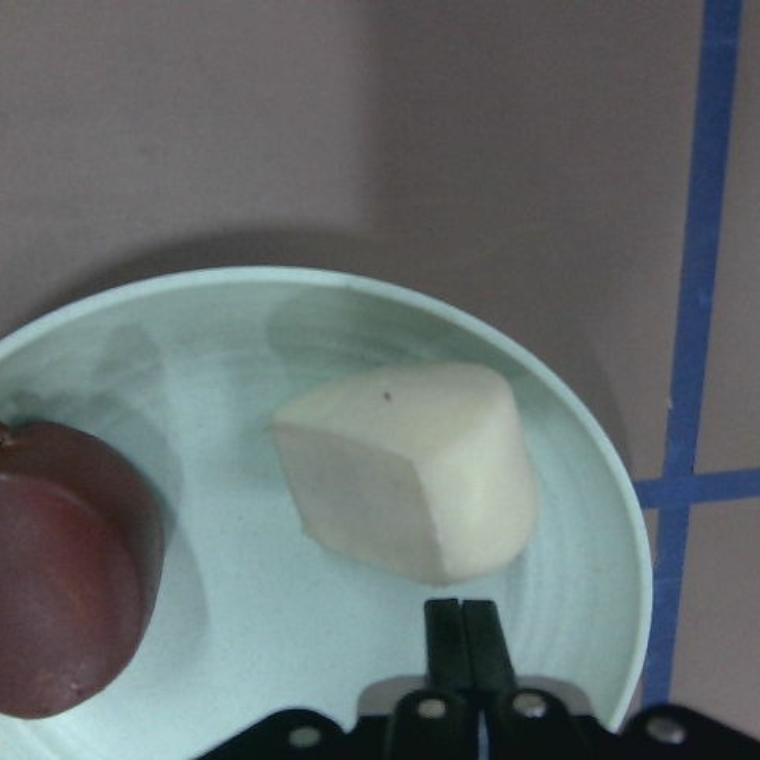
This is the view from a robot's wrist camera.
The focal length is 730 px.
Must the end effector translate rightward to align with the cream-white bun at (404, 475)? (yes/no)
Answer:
No
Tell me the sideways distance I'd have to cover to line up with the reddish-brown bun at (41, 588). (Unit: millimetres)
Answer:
Left: 87 mm
